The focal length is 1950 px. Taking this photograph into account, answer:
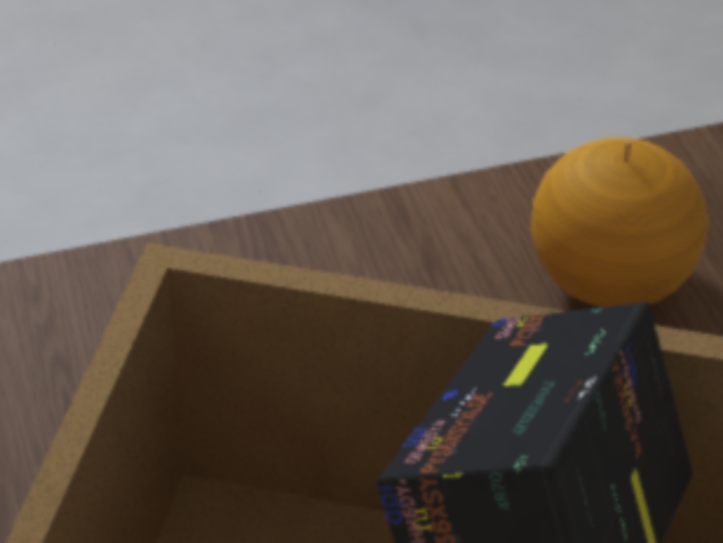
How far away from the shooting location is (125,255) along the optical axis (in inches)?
36.26

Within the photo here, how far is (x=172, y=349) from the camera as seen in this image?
0.765 metres

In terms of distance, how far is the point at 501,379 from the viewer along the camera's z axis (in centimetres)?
66.1

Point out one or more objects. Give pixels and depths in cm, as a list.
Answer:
- box [538, 490]: 59.2 cm

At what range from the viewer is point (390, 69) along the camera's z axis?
7.202ft

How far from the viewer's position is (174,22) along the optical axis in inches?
89.00

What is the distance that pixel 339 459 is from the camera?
31.01 inches

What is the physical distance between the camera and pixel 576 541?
0.597 metres

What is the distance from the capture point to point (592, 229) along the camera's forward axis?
0.849 meters
